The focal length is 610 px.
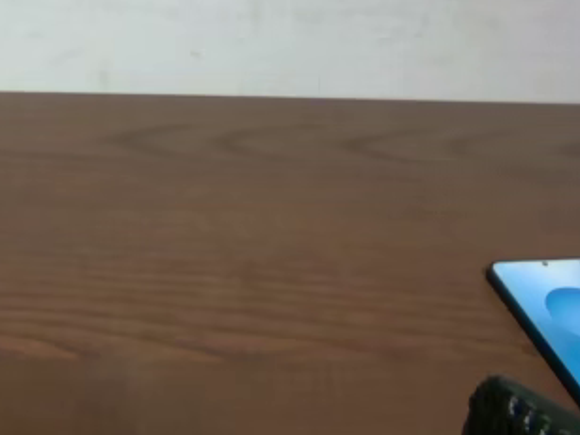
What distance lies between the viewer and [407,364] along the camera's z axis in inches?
13.44

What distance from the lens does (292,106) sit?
0.608 metres

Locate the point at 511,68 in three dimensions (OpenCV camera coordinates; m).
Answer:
(0.214, -0.148, 0.648)

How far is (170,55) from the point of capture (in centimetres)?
58.0

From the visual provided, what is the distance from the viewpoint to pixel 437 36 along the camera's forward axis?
2.020ft

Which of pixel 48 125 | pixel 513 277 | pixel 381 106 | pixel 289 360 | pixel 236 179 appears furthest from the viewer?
pixel 381 106

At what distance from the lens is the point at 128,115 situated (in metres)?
0.551

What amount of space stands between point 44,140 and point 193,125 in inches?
5.25

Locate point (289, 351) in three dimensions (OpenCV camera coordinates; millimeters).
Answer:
(-2, 71, 336)

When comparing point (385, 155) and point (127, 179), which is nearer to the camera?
point (127, 179)

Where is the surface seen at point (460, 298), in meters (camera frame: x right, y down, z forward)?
(0.099, 0.048, 0.393)

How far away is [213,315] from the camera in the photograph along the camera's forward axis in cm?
34.9

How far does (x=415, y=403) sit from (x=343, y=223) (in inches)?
6.12

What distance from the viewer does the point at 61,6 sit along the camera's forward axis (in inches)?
21.11

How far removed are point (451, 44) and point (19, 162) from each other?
1.379ft

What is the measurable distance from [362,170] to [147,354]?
0.262m

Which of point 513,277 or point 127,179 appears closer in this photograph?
point 513,277

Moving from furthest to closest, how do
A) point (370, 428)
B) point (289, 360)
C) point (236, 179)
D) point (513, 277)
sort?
point (236, 179)
point (513, 277)
point (289, 360)
point (370, 428)

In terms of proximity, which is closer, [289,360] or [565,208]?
[289,360]

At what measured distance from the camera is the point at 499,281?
400mm

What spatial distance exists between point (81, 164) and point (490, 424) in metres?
0.425

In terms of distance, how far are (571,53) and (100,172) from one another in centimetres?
47.5

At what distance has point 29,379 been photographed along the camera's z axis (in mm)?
292
